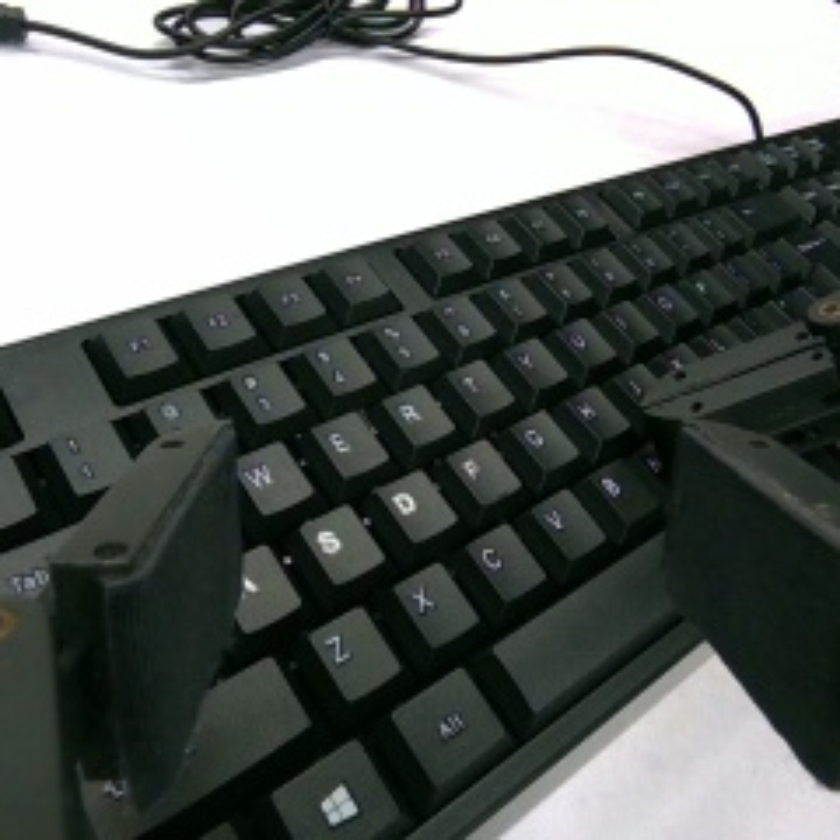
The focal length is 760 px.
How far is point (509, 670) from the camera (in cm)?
13.9
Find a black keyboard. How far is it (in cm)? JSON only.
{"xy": [428, 369], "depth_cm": 17.8}
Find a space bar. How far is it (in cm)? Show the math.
Pixel: (572, 645)
Edge pixels: (564, 602), (612, 671)
Apparent span = √((612 − 564)² + (671 − 602)²) = 84 px
Actual span ≈ 1.6 cm
Depth = focal length × actual span / apparent span = 760 × 1.6 / 84 = 14.5 cm
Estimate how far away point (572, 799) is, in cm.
14.6
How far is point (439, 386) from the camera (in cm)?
17.7
